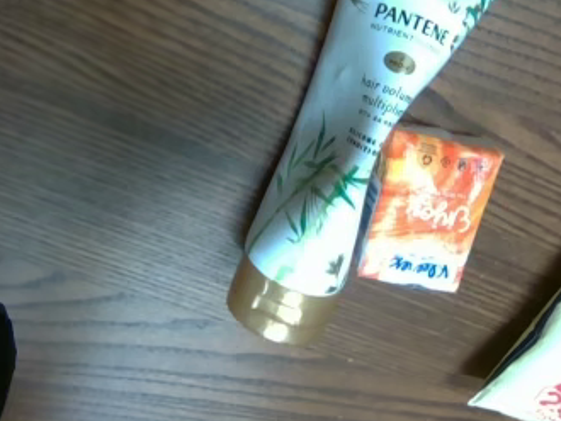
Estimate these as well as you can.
[request] Looking at the image, does the small orange packet sit to the right of the end effector?
[reply] yes
[request] How much left-right adjustment before the fingers are lined up with the snack bag seen at (538, 391) (cm)? Answer in a sentence.
[reply] The arm's lateral step to align the jaws with the snack bag seen at (538, 391) is 13.3 cm right.
[request] vertical gripper-frame offset to the snack bag seen at (538, 391) (cm)? Answer in a sentence.
[reply] Seen from the wrist camera, the snack bag seen at (538, 391) sits off the gripper axis vertically, at 18.0 cm down.
